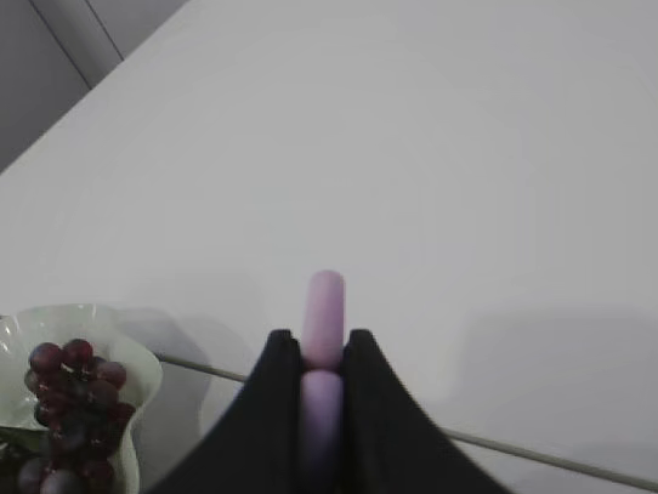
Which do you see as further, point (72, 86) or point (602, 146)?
point (72, 86)

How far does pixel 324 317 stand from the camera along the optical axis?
11.1 centimetres

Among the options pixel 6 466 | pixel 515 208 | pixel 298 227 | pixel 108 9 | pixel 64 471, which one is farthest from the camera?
pixel 108 9

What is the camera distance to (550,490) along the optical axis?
0.284m

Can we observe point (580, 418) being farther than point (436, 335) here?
No

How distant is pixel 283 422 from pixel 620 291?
1.027 ft

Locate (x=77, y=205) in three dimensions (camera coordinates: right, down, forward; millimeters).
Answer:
(-265, -44, 625)

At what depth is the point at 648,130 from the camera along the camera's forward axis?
42.7 cm

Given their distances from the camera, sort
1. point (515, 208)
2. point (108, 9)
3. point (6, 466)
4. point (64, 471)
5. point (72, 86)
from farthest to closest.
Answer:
point (72, 86) → point (108, 9) → point (515, 208) → point (6, 466) → point (64, 471)

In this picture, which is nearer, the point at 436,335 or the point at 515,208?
the point at 436,335

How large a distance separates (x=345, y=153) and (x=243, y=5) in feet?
1.542

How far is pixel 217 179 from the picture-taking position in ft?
1.872

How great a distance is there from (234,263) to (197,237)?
0.062 metres

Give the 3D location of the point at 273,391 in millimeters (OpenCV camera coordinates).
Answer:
(-9, 22, 93)

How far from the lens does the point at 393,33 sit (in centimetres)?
66.0

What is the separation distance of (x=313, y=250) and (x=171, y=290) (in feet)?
0.396

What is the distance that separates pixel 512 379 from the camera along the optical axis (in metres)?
0.330

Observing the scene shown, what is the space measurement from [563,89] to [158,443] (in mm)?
409

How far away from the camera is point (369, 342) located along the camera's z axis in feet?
0.366

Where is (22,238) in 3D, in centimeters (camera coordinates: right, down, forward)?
(-31.5, -0.9, 61.4)

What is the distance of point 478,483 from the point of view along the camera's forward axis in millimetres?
70

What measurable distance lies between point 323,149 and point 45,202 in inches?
12.87

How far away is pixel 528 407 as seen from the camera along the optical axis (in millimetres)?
317
